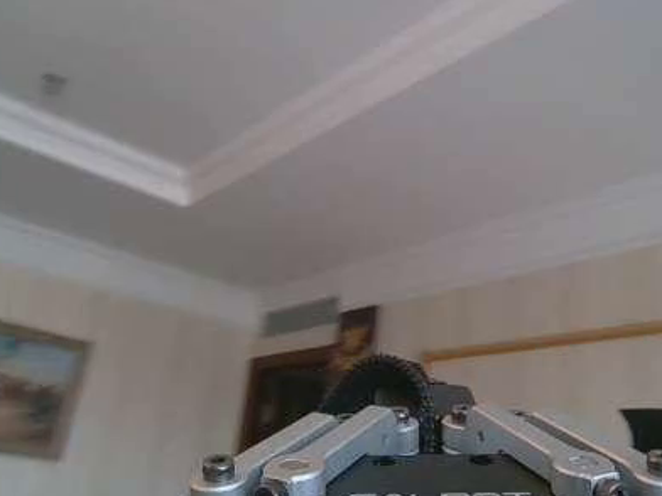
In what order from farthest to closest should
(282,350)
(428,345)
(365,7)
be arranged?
(282,350) → (428,345) → (365,7)

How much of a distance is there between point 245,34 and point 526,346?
5.041ft

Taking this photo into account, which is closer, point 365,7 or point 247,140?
point 365,7

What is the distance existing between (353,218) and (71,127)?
121.6 cm

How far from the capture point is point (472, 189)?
2570 mm

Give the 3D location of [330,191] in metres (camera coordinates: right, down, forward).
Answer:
(0.001, -0.232, 2.745)

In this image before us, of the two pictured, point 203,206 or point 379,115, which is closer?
point 379,115

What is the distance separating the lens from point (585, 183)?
2393 millimetres

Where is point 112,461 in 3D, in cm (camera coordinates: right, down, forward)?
(-114.7, 112.8, 360.4)

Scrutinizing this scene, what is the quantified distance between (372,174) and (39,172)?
56.80 inches

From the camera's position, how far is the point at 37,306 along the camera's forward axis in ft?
11.60

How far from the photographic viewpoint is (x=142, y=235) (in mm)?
3502

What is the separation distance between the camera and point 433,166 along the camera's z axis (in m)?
2.43

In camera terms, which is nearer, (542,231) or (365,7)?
(365,7)

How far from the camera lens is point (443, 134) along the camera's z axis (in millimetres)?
2215

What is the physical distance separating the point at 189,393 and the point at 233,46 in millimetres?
2413

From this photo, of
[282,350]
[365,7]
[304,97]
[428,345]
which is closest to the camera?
[365,7]

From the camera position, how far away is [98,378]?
364.9 centimetres

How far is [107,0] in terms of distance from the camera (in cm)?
198.5

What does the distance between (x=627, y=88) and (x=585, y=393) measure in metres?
1.07

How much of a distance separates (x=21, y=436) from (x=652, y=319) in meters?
2.93

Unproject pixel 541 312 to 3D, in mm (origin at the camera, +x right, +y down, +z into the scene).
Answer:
(822, 254, 2546)

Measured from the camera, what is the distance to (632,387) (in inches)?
84.44
